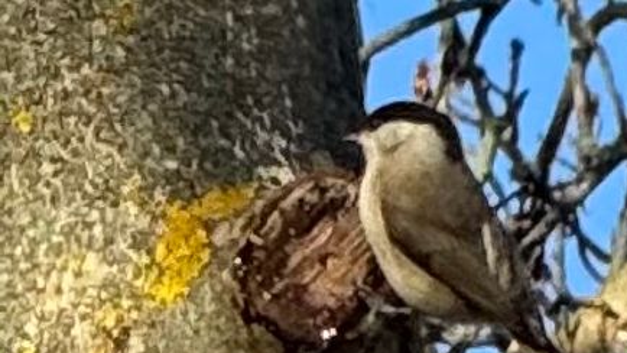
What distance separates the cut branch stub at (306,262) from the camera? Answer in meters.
Approximately 0.789 meters

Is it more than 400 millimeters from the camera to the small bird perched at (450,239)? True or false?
True

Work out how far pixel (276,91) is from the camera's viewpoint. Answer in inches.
Approximately 30.1 inches

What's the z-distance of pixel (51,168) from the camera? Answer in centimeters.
Approximately 75.1 centimeters

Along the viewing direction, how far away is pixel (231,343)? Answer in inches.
Approximately 29.6 inches

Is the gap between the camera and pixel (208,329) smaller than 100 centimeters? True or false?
True

